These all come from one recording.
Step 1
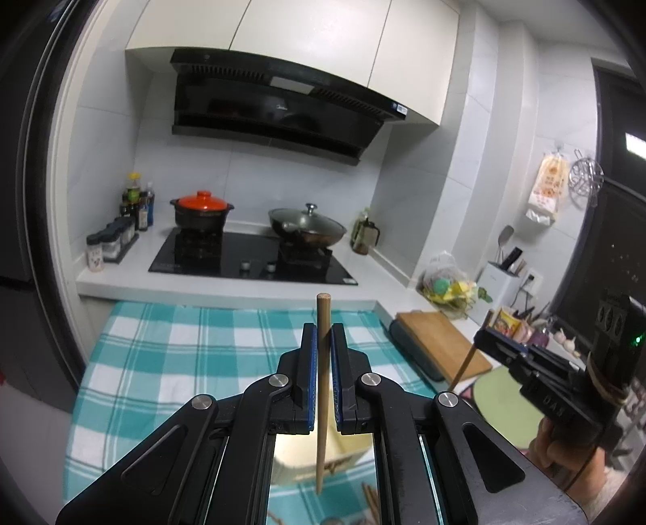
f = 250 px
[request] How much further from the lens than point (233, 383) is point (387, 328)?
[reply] 32.3 centimetres
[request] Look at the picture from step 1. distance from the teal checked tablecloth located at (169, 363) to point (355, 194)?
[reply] 115.8 centimetres
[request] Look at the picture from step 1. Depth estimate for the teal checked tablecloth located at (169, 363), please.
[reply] 45.4 centimetres
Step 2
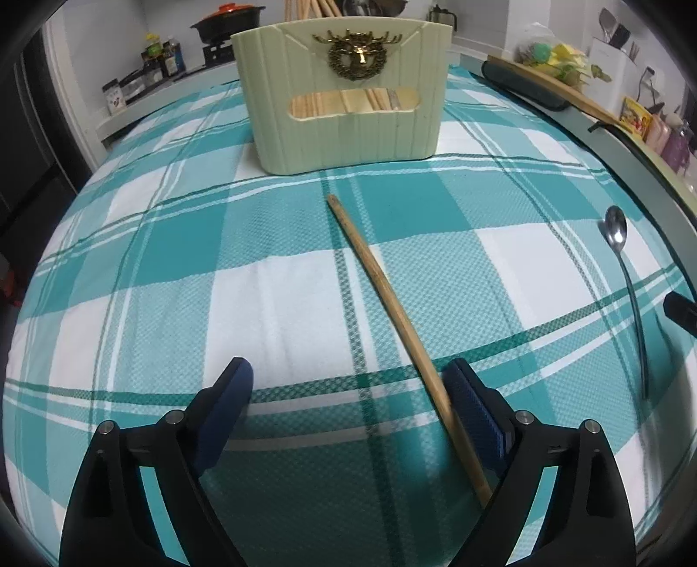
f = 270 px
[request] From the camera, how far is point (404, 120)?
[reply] 17.4 centimetres
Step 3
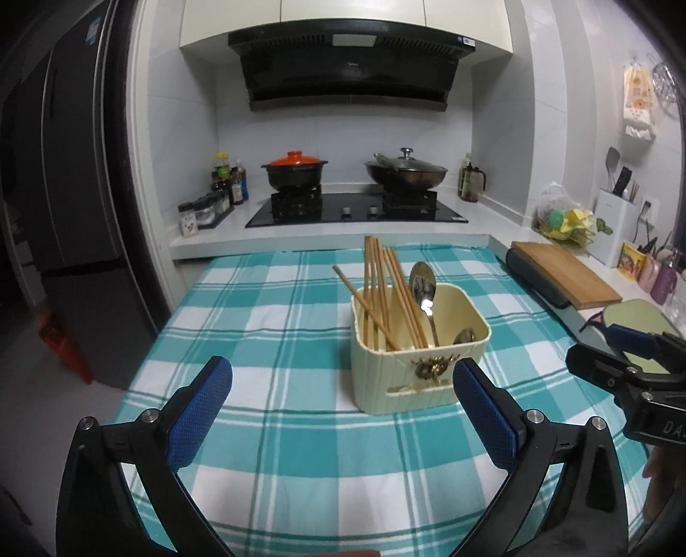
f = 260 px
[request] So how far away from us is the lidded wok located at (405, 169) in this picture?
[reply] 80.0 centimetres
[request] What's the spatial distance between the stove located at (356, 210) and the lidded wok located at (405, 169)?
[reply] 22.5 centimetres
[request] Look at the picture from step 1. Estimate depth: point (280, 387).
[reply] 7.6 centimetres
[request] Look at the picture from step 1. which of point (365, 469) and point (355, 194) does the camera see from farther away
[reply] point (355, 194)
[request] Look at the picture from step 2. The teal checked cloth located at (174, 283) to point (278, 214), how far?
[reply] 8.3 centimetres
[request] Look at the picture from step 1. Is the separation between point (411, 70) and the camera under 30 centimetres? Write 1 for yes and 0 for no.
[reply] 0
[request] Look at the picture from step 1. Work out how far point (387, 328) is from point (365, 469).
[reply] 49.8 centimetres
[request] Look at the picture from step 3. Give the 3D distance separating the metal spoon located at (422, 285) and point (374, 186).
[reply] 96.8 centimetres
